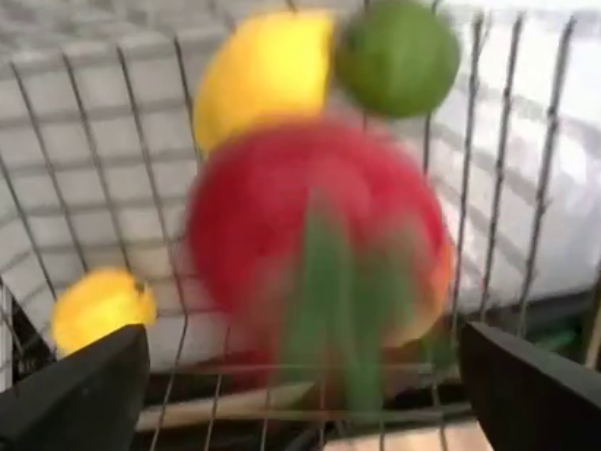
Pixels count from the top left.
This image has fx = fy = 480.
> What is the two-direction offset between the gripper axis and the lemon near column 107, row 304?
9.2 centimetres left, 5.1 centimetres down
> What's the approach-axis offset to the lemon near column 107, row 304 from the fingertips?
Approximately 13.1 centimetres
